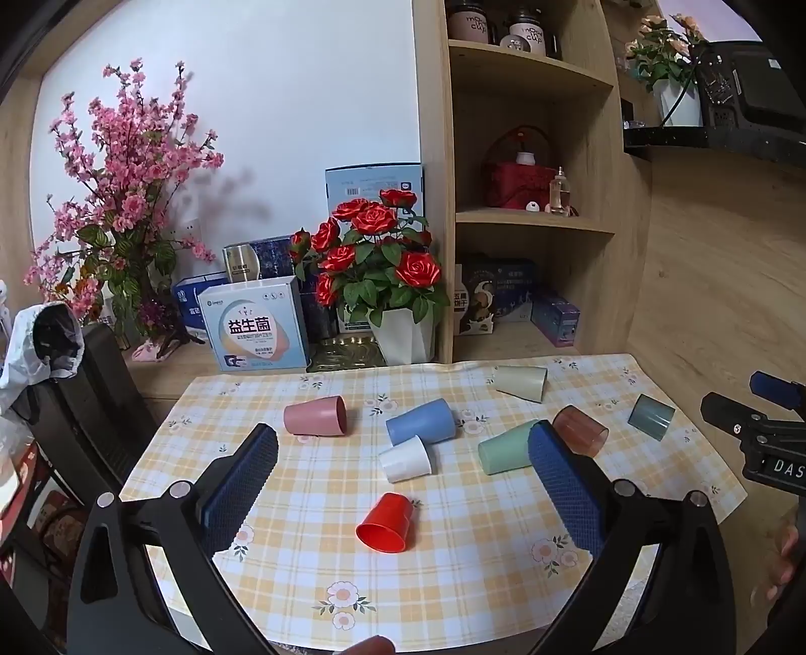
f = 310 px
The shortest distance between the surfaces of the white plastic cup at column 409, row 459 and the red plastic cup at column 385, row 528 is 4.8 centimetres.
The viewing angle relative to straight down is 64°.
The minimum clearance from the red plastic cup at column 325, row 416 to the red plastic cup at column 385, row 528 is 16.5 centimetres.
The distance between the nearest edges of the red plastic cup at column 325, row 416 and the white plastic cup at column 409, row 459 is 10.1 centimetres.
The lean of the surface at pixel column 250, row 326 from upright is 1°.
